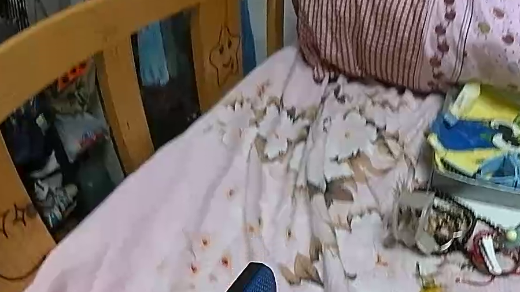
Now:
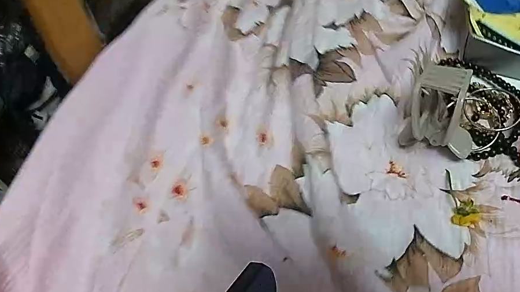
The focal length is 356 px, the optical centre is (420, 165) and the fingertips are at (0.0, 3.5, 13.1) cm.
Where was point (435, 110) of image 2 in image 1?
[410, 222]
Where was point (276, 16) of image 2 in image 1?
[295, 149]
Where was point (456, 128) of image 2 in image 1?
[423, 233]
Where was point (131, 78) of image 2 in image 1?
[182, 176]
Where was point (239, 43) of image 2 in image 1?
[267, 165]
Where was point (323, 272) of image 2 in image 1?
out of view
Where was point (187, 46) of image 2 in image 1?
[228, 161]
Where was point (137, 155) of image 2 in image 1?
[191, 234]
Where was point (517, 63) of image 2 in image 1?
[468, 189]
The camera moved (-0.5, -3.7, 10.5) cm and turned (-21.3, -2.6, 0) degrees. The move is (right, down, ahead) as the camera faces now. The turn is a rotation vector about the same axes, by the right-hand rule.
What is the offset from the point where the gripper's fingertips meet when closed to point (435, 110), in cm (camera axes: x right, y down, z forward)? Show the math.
In image 1: (410, 222)
Lens distortion: too large to triangulate
Depth by eye ≈ 22.4 cm
Right of the camera = (x - centre x) × depth / focal length = (435 - 420) × 22.4 / 356 = 0.9 cm
Down from the camera = (y - centre y) × depth / focal length = (110 - 165) × 22.4 / 356 = -3.5 cm
From the fingertips = (right, down, depth) - fingertips = (0.9, -3.5, 22.4) - (0.0, 3.5, 13.1) = (0.9, -7.0, 9.3) cm
Between the fingers? no
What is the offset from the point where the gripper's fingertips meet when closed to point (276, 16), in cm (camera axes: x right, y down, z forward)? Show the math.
In image 1: (295, 149)
Lens distortion: too large to triangulate
Depth by eye ≈ 26.9 cm
Right of the camera ≈ -12.4 cm
Down from the camera ≈ -12.8 cm
From the fingertips = (right, down, depth) - fingertips = (-12.4, -12.8, 26.9) - (0.0, 3.5, 13.1) = (-12.4, -16.3, 13.8) cm
Between the fingers? no
